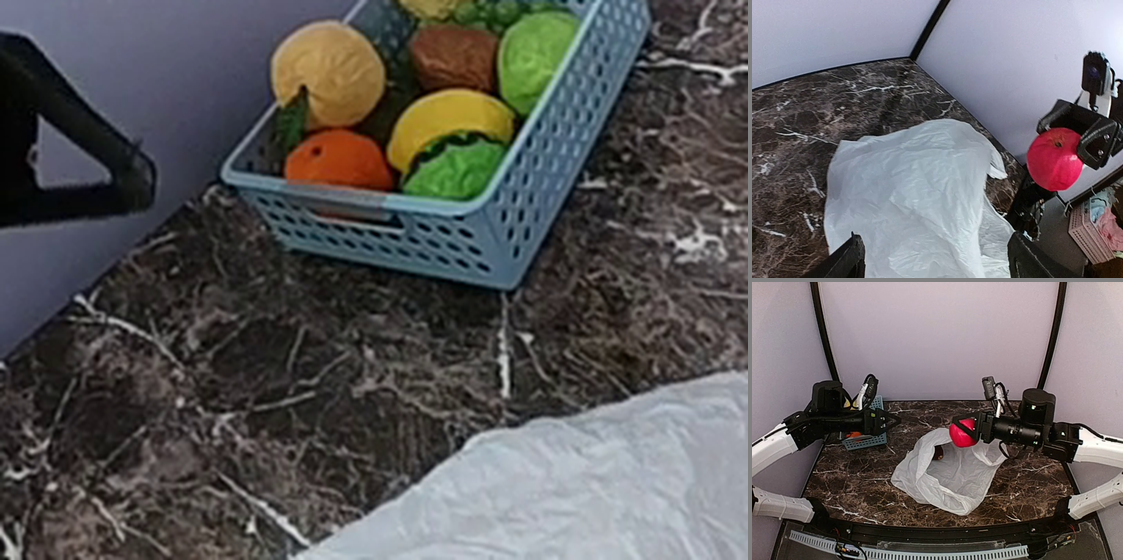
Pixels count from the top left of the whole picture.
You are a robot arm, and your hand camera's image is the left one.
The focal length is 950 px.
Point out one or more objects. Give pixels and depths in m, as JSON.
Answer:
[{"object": "blue lattice basket", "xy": [553, 152], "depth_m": 0.571}]

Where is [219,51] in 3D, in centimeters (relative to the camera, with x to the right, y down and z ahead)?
(-13.4, -20.0, 80.1)

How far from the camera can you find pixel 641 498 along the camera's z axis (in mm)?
216

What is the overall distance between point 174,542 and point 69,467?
4.63 inches

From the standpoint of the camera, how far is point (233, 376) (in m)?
0.611

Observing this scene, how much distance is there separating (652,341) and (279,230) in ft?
0.902

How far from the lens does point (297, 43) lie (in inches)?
24.05

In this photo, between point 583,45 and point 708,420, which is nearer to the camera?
point 708,420

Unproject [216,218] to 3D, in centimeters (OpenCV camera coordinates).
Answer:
(-12.4, -4.8, 73.9)

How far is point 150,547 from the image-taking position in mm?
533

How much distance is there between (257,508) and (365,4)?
39.3 cm

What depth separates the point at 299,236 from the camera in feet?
2.126

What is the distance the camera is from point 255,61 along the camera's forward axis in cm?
82.9

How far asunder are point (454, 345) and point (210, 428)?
0.525ft

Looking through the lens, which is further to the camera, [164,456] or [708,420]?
[164,456]

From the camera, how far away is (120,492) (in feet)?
1.880

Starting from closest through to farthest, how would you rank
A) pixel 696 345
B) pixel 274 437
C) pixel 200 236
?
pixel 696 345
pixel 274 437
pixel 200 236

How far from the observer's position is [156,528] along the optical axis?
54.4 centimetres
